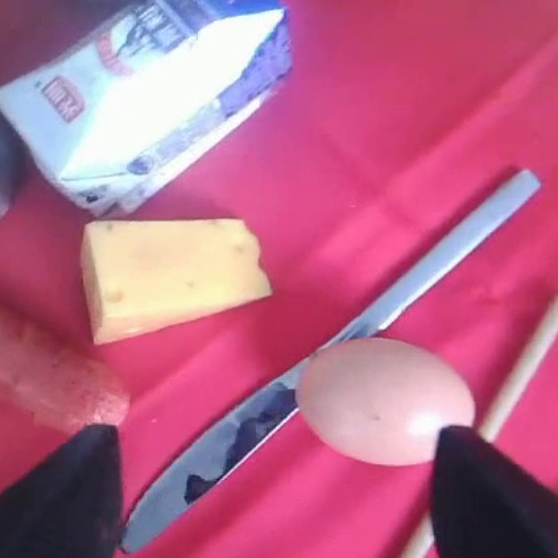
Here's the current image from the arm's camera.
**Question:** From the wrist camera view, is the egg on the gripper's left side?
a: Yes b: No
**Answer:** b: No

**Question:** From the wrist camera view, is the knife on the gripper's left side?
a: Yes b: No
**Answer:** b: No

**Question:** Going 6 cm along the direction the fingers point: short of the knife still?
a: No b: Yes
**Answer:** b: Yes

**Question:** How much more forward travel do the fingers need to be level with the egg?
a: 8 cm b: 13 cm
**Answer:** a: 8 cm

